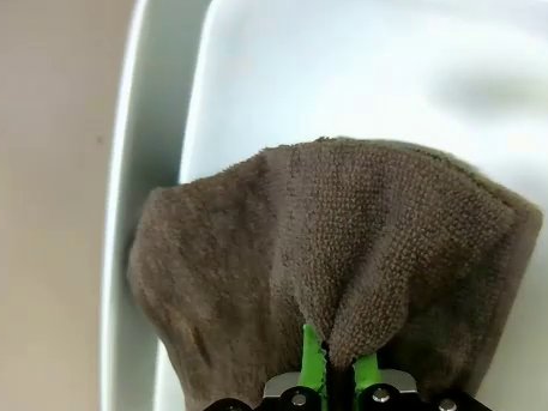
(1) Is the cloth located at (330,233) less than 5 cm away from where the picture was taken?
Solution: No
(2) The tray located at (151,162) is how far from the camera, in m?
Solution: Approximately 0.169 m
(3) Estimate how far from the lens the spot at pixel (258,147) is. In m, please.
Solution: Approximately 0.161 m
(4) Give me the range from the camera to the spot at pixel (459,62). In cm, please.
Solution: Approximately 13.0 cm
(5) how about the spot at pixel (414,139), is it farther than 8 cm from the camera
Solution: Yes
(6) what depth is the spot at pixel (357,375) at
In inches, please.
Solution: Approximately 4.2 in
